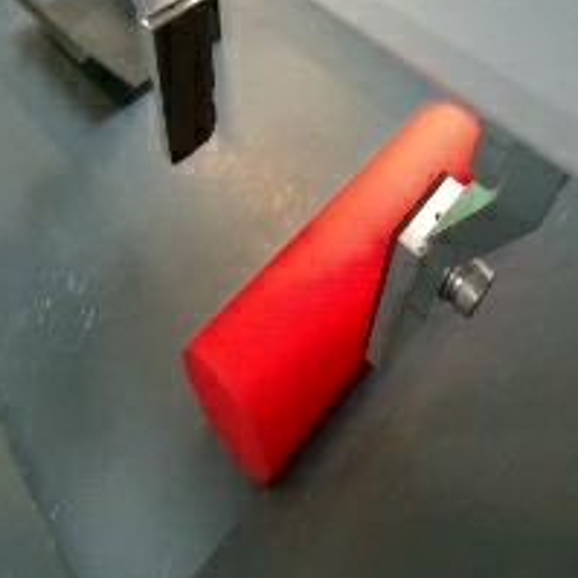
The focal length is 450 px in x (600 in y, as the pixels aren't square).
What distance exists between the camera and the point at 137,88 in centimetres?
29.5

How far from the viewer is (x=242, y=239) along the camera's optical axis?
0.243 metres

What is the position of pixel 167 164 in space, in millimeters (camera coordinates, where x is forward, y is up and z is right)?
(270, 56, -73)

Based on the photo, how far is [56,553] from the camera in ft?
0.514

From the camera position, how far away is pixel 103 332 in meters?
0.213

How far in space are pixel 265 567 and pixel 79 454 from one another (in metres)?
0.087

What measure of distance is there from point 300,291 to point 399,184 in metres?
0.061

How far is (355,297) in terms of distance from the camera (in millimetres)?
172

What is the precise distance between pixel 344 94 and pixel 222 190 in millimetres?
101

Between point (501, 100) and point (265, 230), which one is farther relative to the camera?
point (265, 230)

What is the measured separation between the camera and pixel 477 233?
10.6 centimetres

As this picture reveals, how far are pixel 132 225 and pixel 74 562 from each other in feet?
0.437

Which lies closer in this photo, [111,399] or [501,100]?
[501,100]

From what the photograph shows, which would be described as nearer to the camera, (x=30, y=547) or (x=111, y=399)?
(x=30, y=547)

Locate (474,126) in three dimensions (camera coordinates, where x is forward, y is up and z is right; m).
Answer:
(0.214, 0.055, 0.084)

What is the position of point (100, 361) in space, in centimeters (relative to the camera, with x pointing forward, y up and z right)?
(20.6, -2.6, -8.9)

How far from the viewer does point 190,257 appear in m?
0.236

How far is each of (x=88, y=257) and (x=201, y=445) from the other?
0.105 meters

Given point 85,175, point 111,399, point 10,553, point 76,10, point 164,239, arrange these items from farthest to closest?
1. point 76,10
2. point 85,175
3. point 164,239
4. point 111,399
5. point 10,553

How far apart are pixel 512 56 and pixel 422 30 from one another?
14 millimetres

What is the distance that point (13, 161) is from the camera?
0.269 metres

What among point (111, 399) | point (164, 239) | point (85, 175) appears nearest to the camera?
point (111, 399)

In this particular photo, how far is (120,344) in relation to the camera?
0.691 feet
